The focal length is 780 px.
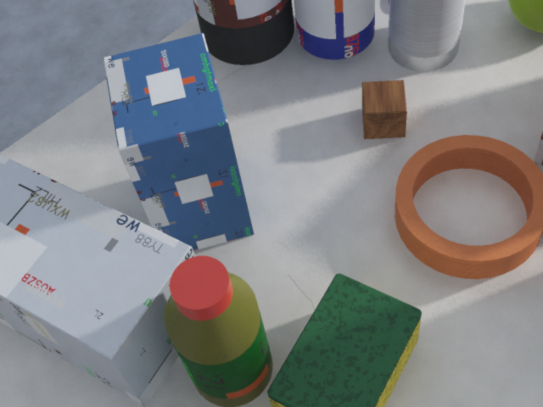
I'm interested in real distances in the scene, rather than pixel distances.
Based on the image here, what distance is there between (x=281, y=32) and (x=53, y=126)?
19.1cm

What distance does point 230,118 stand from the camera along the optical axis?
0.593 metres

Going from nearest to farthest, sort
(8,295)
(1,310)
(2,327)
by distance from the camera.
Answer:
(8,295), (1,310), (2,327)

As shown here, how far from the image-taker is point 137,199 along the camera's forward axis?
56.0 cm

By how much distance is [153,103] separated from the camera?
44.5cm

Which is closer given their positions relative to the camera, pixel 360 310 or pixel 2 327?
pixel 360 310

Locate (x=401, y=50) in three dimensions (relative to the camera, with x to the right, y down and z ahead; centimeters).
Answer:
(9.8, -11.5, 59.0)

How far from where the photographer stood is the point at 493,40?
609mm

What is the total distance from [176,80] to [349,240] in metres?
0.160

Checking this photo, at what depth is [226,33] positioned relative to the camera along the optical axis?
23.42 inches

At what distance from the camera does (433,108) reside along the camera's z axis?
1.896 ft

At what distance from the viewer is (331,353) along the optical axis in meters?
0.438

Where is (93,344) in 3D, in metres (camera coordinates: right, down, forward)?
(-0.095, 0.075, 0.417)

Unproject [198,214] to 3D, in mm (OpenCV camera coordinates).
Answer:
(-46, 7, 498)

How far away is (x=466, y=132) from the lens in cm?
56.3

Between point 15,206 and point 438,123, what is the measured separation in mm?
298

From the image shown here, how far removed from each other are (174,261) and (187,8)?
1.195 m

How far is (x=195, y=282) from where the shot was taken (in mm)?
389

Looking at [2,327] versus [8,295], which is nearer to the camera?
[8,295]

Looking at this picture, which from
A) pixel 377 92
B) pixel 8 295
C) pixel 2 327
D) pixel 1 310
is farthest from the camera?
pixel 377 92

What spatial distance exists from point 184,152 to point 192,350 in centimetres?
11.3

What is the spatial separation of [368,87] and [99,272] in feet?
0.772

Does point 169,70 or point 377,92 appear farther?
point 377,92
